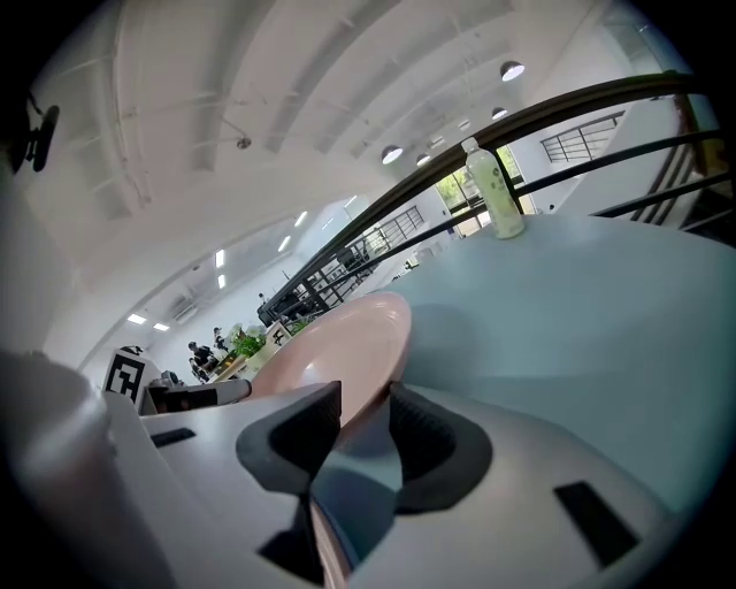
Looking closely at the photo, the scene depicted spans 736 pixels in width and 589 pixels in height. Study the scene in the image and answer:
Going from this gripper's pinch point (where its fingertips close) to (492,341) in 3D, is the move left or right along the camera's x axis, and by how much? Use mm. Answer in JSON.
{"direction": "right", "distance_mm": 138}

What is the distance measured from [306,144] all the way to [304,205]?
1.66 meters

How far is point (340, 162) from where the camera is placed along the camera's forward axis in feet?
13.10

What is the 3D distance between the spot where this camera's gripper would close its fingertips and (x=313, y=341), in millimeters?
160

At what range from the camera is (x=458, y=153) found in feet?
1.38

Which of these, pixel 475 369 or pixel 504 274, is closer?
pixel 475 369

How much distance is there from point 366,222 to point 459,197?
264.96 inches

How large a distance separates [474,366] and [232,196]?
3.54 m

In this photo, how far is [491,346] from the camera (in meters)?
0.15

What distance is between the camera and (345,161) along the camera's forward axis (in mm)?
4117

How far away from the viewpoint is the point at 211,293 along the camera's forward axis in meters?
4.36

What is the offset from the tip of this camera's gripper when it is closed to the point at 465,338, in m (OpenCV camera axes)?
(0.120, -0.007, 0.077)

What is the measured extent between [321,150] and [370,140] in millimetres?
1442

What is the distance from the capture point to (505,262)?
24.5 cm

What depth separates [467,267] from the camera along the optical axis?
0.31m

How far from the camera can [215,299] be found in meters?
4.48

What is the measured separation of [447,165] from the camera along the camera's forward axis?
0.46 metres

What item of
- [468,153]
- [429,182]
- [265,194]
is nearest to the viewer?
[468,153]

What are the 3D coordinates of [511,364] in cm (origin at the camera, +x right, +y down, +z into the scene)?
(12.8, 5.8, 12.4)

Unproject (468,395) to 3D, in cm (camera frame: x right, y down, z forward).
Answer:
(8.8, 8.4, 12.8)

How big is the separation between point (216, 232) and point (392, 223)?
4.96m

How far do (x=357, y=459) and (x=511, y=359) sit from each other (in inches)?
6.58

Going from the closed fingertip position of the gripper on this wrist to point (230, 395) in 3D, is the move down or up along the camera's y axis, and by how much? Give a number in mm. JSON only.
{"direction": "down", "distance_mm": 62}

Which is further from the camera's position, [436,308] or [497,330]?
[436,308]

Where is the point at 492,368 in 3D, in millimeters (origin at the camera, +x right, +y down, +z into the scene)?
(114, 64, 133)

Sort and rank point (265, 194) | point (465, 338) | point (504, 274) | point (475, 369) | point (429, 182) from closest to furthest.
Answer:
point (475, 369), point (465, 338), point (504, 274), point (429, 182), point (265, 194)

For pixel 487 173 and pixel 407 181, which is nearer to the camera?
pixel 487 173
